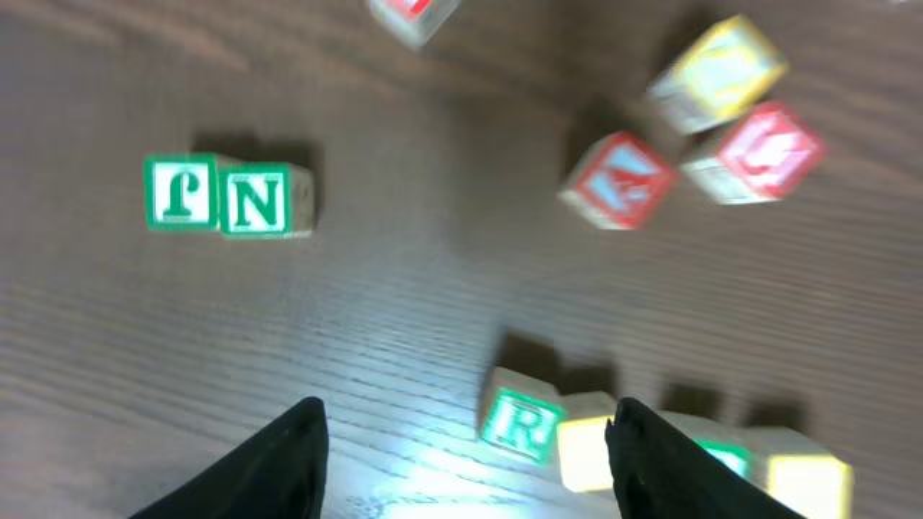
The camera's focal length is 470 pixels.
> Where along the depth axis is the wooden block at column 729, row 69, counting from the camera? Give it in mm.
186 millimetres
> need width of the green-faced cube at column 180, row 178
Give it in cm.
2.9 centimetres
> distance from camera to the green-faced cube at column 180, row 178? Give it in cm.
19.0 centimetres
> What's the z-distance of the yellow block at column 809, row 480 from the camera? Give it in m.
0.199 metres
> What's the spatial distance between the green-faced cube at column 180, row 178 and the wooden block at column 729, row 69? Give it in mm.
226 millimetres
